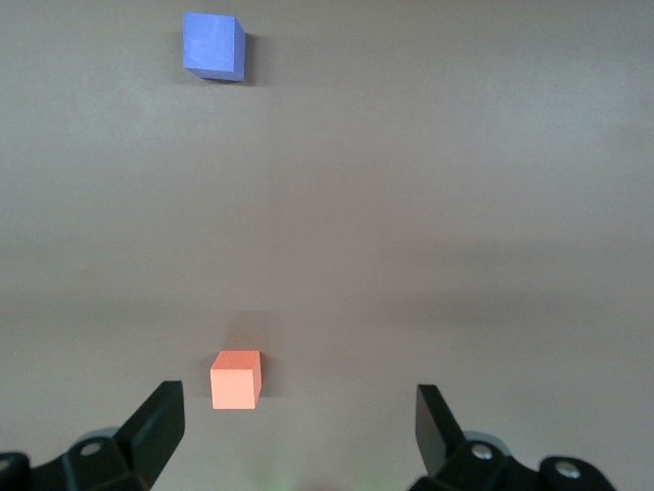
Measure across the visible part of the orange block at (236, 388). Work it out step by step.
Physical size ≈ 8.5 cm
Edge pixels: (236, 350), (236, 409)
Size in the image = 409 − 350 = 59 px
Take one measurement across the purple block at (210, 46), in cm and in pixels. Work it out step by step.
Physical size ≈ 7.5 cm
Edge pixels: (182, 45), (246, 48)
Size in the image = √((246 − 182)² + (48 − 45)²) = 64 px
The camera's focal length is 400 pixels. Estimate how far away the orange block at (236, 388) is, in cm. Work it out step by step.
Distance = focal length × physical size ÷ size in the image = 400 × 8.5 ÷ 59 = 57.6 cm
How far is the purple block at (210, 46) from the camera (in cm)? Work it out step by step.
Distance = focal length × physical size ÷ size in the image = 400 × 7.5 ÷ 64 = 46.9 cm
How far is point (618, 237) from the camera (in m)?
0.58
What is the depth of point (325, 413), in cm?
63.8
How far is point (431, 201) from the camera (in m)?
0.56
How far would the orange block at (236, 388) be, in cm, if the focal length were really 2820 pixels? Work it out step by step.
Distance = focal length × physical size ÷ size in the image = 2820 × 8.5 ÷ 59 = 406.3 cm
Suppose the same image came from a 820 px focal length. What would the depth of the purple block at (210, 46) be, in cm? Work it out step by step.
Distance = focal length × physical size ÷ size in the image = 820 × 7.5 ÷ 64 = 96.1 cm
